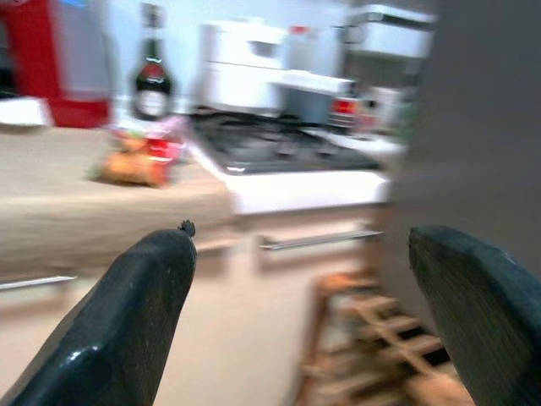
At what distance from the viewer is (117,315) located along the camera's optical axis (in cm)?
5.9

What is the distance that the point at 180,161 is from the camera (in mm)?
488

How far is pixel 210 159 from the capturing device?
52.3 centimetres

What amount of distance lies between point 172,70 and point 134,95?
134 millimetres

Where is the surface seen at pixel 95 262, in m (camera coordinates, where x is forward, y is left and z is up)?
(0.382, 0.197, -0.065)

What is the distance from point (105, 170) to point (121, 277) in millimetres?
356

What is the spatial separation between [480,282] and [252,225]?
1.324ft

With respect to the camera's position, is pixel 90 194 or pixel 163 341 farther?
pixel 90 194

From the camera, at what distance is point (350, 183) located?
0.499 meters

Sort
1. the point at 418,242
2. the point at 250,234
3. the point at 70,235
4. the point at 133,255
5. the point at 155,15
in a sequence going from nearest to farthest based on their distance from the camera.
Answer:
1. the point at 133,255
2. the point at 418,242
3. the point at 70,235
4. the point at 250,234
5. the point at 155,15

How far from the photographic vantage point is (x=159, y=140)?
388 millimetres

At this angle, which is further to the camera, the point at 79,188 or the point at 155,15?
the point at 155,15

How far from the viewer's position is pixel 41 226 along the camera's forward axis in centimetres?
33.7

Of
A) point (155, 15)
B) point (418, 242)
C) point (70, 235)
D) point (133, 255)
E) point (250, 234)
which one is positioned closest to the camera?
point (133, 255)

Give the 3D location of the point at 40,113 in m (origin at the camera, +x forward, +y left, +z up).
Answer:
(0.572, 0.387, 0.151)

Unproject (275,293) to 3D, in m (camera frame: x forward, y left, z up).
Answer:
(0.539, -0.005, -0.139)

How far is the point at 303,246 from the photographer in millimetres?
521

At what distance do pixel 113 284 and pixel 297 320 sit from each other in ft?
1.825

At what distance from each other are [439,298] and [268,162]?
426mm

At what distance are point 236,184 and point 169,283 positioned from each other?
364mm

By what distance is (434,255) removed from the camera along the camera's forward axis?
87 millimetres

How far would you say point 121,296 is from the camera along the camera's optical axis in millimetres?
62

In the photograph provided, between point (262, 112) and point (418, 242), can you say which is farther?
point (262, 112)
